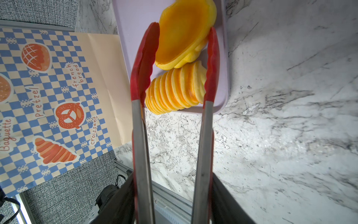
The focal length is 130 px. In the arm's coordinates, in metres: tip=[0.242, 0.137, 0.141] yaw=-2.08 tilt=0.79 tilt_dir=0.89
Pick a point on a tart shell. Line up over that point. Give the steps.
Tart shell: at (183, 33)
Going straight down, the gripper lands at: (235, 122)
Error right in the image ~ -0.053 m
Error up in the image ~ 0.107 m
Image right, in the arm's axes = (cos(yaw), sin(yaw)) = (cos(-2.08), sin(-2.08)) = (-0.487, -0.873)
Image up, in the arm's axes = (-sin(yaw), cos(yaw)) = (0.873, -0.487)
Move = error right * image right + error up * image up = -0.053 * (-0.487, -0.873) + 0.107 * (0.873, -0.487) = (0.119, -0.006) m
Goal = tip + move = (0.242, 0.137) + (0.119, -0.006) = (0.361, 0.131) m
Length of the move = sqrt(0.119**2 + (-0.006)**2) = 0.119 m
Lined up already (within 0.02 m)? 0.119 >= 0.02, so no
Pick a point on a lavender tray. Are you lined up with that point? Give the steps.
Lavender tray: at (133, 11)
Going straight down, the gripper lands at: (235, 122)
Error right in the image ~ -0.239 m
Error up in the image ~ 0.174 m
Image right, in the arm's axes = (cos(yaw), sin(yaw)) = (cos(-2.08), sin(-2.08)) = (-0.487, -0.873)
Image up, in the arm's axes = (-sin(yaw), cos(yaw)) = (0.873, -0.487)
Move = error right * image right + error up * image up = -0.239 * (-0.487, -0.873) + 0.174 * (0.873, -0.487) = (0.268, 0.124) m
Goal = tip + move = (0.242, 0.137) + (0.268, 0.124) = (0.510, 0.261) m
Length of the move = sqrt(0.268**2 + 0.124**2) = 0.295 m
Lined up (within 0.02 m)? 0.295 >= 0.02, so no
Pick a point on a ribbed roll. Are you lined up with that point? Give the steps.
Ribbed roll: at (176, 89)
Going straight down, the gripper lands at: (235, 122)
Error right in the image ~ -0.072 m
Error up in the image ~ 0.042 m
Image right, in the arm's axes = (cos(yaw), sin(yaw)) = (cos(-2.08), sin(-2.08)) = (-0.487, -0.873)
Image up, in the arm's axes = (-sin(yaw), cos(yaw)) = (0.873, -0.487)
Move = error right * image right + error up * image up = -0.072 * (-0.487, -0.873) + 0.042 * (0.873, -0.487) = (0.072, 0.042) m
Goal = tip + move = (0.242, 0.137) + (0.072, 0.042) = (0.314, 0.179) m
Length of the move = sqrt(0.072**2 + 0.042**2) = 0.083 m
Lined up (within 0.02 m)? 0.083 >= 0.02, so no
